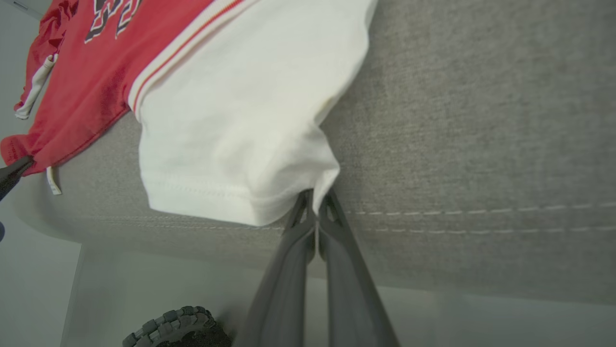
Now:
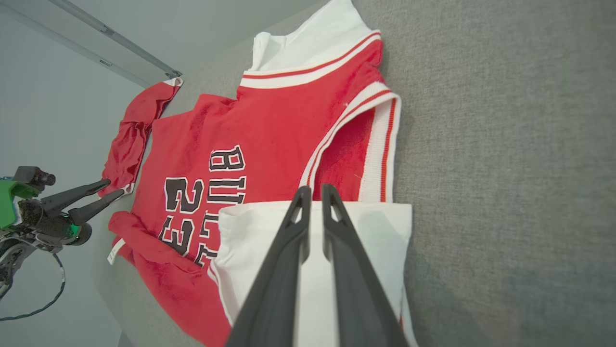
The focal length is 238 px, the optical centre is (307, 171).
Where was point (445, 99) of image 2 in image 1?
out of view
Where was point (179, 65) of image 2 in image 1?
hidden
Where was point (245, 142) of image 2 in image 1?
out of view
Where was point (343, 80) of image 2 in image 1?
out of view
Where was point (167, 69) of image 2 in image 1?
hidden
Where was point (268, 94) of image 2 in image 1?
out of view
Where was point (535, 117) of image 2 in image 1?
out of view
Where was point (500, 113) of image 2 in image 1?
out of view
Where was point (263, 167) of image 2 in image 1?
out of view
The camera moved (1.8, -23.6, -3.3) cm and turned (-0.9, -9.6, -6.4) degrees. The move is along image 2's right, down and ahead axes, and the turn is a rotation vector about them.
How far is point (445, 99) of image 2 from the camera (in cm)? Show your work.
In image 1: out of view, so can't triangulate
Depth by eye ~ 13.9 cm
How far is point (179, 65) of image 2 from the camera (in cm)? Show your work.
In image 1: hidden, so can't triangulate
Depth by eye ~ 97.5 cm
